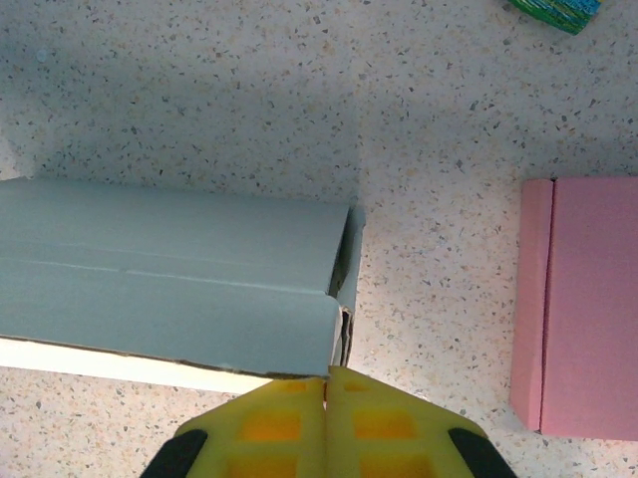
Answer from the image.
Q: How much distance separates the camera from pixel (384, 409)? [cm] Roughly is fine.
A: Approx. 7 cm.
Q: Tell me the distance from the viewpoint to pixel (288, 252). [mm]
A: Approx. 141 mm.
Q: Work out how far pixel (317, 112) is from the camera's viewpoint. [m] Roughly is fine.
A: Approx. 0.22 m.
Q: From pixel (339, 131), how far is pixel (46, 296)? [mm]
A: Approx. 162 mm.
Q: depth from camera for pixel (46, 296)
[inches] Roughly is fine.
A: Approx. 4 in.
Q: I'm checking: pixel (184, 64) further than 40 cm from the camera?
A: No.
